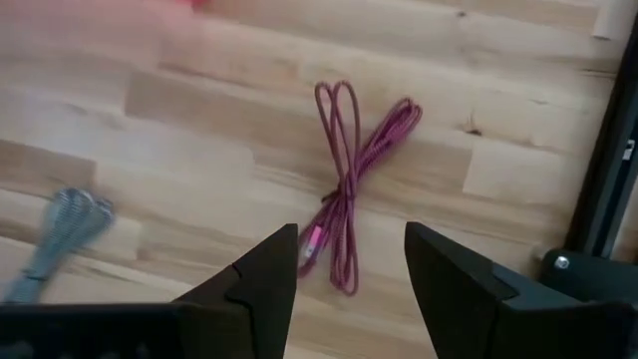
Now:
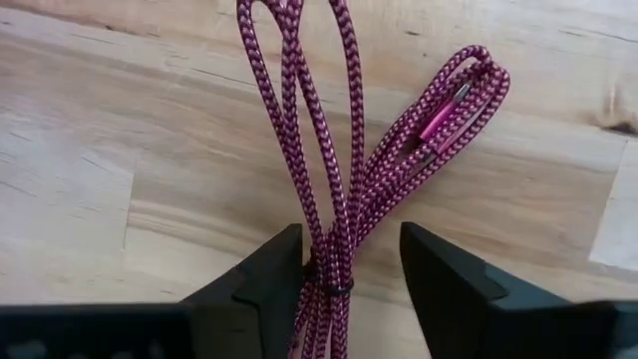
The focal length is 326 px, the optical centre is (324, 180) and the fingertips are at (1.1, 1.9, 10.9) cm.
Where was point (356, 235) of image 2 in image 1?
[357, 176]
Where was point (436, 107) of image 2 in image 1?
[391, 123]
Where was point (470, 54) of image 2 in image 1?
[405, 100]
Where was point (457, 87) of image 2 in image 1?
[399, 115]
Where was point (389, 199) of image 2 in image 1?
[371, 162]
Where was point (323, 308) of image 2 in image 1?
[344, 207]
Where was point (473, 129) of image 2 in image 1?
[407, 132]
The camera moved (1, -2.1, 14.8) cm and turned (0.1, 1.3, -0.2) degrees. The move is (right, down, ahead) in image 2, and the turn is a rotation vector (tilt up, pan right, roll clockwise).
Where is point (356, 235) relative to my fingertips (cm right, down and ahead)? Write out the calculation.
In image 1: (357, 176)
Lens distortion: small
Without the rotation = (357, 176) rotated by (-0.1, -1.3, 0.2) degrees = (350, 177)
Disparity in y = 177 − 235 = -58 px
Pixels from centre = 177 − 180 = -3 px
Depth = (focal length × move down − pixels from centre × move ahead) ÷ disparity = (326 × (-2.1) − (-3) × 14.8) ÷ (-58) = (-684.6 − (-44.4)) ÷ (-58) = -640.2 ÷ (-58) = 11.0 cm
Right of the camera = (x − centre x) × depth ÷ focal length = (356 − 324) × 11.0 ÷ 326 = 1.1 cm
Down from the camera = (y − centre y) × depth ÷ focal length = (235 − 180) × 11.0 ÷ 326 = 1.9 cm
From the fingertips = (right, down, depth) − fingertips = (1.1, 1.9, 11.0) − (1.1, 1.9, 10.9) = (0.0, 0.0, 0.1) cm
Is that point where the fingertips would close? yes
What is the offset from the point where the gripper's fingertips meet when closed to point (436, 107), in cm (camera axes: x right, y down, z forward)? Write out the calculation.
In image 1: (391, 123)
Lens distortion: small
Without the rotation = (391, 123) rotated by (-0.1, -1.3, 0.2) degrees = (384, 124)
Disparity in x = 384 − 436 = -52 px
Pixels from centre = 384 − 324 = 60 px
Depth = (focal length × move right − pixels from centre × move ahead) ÷ disparity = (326 × 1 − 60 × 14.8) ÷ (-52) = (326 − 888) ÷ (-52) = -562 ÷ (-52) = 10.8 cm
Right of the camera = (x − centre x) × depth ÷ focal length = (436 − 324) × 10.8 ÷ 326 = 3.7 cm
Down from the camera = (y − centre y) × depth ÷ focal length = (107 − 180) × 10.8 ÷ 326 = -2.4 cm
From the fingertips = (right, down, depth) − fingertips = (3.7, -2.4, 10.8) − (1.1, 1.9, 10.9) = (2.6, -4.3, -0.1) cm
Is that point where the fingertips would close? no
